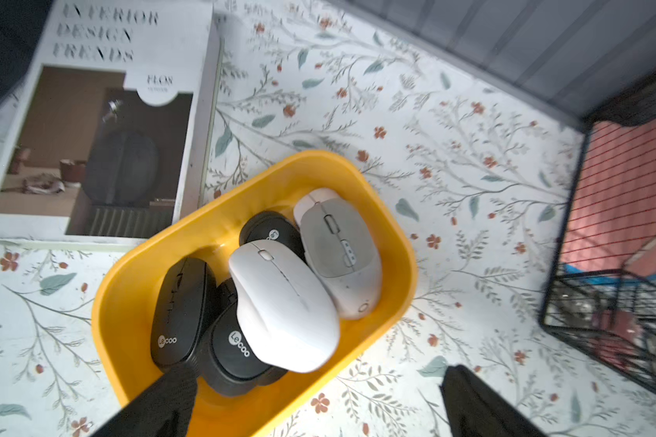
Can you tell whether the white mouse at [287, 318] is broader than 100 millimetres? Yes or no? no
